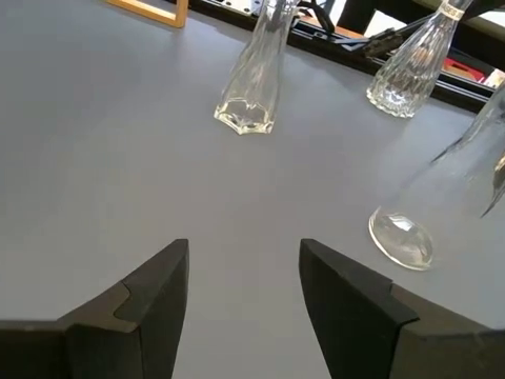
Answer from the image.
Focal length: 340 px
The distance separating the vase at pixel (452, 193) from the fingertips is 18.0 centimetres.
